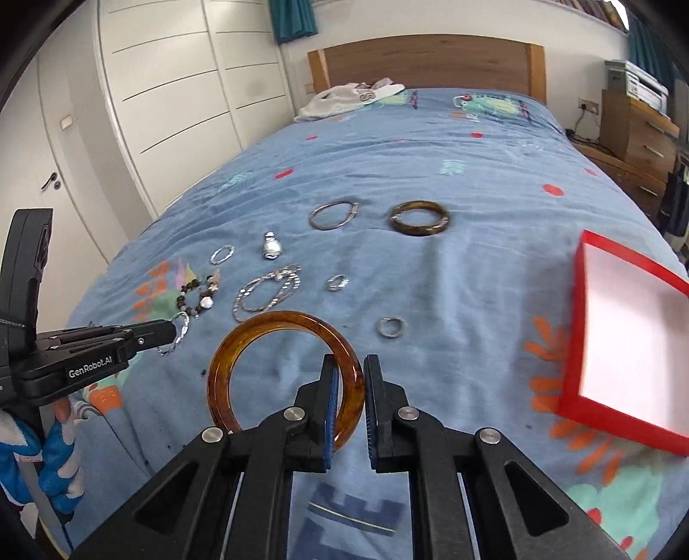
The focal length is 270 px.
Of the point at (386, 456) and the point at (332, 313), the point at (332, 313) is lower.
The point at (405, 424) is 10 cm above the bed.
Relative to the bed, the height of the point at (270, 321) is 8 cm.
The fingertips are 6 cm off the bed.
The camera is 18 cm above the bed.
